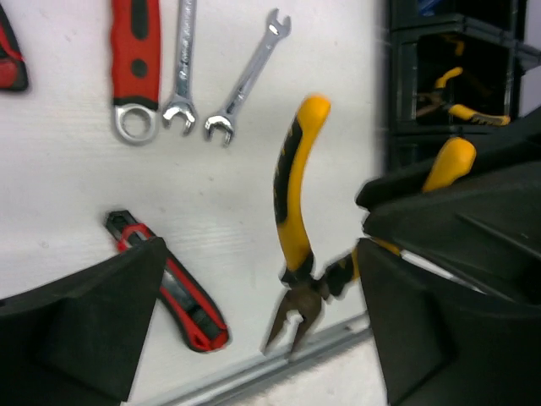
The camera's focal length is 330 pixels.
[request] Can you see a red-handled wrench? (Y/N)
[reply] Y
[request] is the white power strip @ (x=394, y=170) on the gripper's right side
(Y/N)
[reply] I don't see any white power strip in this image.
